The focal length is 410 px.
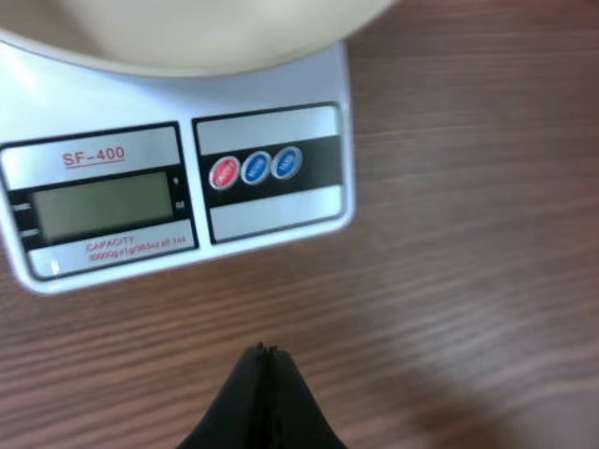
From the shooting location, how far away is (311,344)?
0.727ft

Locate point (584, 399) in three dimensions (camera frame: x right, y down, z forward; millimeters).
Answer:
(212, 131, 314)

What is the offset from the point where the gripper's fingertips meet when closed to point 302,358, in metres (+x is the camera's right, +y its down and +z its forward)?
(0.009, 0.039, 0.126)

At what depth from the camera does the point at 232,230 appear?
0.18 meters

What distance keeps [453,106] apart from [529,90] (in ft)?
0.19

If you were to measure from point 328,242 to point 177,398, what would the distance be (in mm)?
110

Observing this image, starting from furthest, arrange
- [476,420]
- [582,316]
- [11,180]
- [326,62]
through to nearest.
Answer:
[582,316] > [476,420] > [326,62] > [11,180]

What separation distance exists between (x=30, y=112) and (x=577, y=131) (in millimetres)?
308

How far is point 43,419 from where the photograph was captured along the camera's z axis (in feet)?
0.58

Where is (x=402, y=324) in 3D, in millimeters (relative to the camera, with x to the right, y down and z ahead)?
(60, 59, 242)

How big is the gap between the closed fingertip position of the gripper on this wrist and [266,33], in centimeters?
10.2

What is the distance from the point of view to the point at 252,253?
0.663 ft

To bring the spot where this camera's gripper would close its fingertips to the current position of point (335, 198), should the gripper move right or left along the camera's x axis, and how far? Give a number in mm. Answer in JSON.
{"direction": "right", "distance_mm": 24}

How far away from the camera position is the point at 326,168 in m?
0.19

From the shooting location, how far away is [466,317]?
0.26m

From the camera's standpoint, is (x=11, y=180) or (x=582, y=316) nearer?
(x=11, y=180)

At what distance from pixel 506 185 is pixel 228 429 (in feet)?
0.81

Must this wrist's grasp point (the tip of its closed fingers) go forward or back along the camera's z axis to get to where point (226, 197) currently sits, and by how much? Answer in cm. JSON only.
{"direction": "forward", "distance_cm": 8.1}

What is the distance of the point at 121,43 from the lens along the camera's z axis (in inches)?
5.09

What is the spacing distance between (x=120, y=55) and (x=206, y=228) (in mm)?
78

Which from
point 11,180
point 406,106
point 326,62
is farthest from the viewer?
point 406,106

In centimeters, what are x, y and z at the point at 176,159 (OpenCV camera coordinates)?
(-5.1, -2.7, 16.4)

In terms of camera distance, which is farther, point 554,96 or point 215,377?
point 554,96

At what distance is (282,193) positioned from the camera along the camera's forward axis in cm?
18.6

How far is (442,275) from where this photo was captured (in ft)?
0.81

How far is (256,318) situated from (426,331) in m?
0.11

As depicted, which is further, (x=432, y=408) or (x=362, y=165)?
(x=432, y=408)
